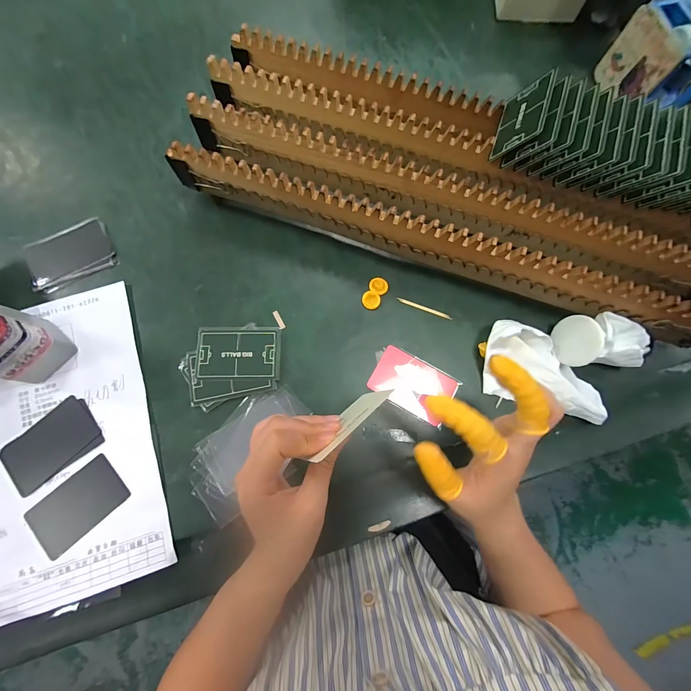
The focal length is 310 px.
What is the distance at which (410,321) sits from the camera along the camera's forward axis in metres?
0.35

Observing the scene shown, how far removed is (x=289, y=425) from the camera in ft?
0.76

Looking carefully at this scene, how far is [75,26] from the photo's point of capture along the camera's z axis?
442 mm

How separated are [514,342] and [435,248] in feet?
0.43

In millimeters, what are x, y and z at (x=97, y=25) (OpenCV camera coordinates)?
(-354, -459, 443)

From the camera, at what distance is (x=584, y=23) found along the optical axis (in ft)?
1.48

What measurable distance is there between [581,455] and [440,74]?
20.44 inches

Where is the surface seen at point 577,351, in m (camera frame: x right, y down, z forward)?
(0.240, 0.006, 0.319)

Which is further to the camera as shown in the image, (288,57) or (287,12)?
(287,12)

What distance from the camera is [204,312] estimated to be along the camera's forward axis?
0.35 meters

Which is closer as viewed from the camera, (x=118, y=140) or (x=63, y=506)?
(x=63, y=506)

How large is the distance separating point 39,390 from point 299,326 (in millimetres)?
279

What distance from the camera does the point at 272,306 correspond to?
0.35m

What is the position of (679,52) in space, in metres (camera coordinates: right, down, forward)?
(0.371, -0.326, 0.344)

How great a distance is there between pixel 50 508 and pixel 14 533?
0.110 feet

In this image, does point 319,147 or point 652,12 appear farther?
point 652,12

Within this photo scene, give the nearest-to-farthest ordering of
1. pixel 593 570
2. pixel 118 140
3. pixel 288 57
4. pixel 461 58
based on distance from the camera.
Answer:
pixel 288 57
pixel 118 140
pixel 461 58
pixel 593 570

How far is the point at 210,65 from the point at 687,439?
162.7 centimetres

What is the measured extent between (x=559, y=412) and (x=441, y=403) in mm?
91

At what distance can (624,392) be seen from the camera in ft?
1.11

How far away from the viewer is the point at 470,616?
235mm

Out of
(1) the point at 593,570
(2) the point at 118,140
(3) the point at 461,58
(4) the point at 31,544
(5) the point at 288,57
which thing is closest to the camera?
(4) the point at 31,544

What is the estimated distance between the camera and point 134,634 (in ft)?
3.00
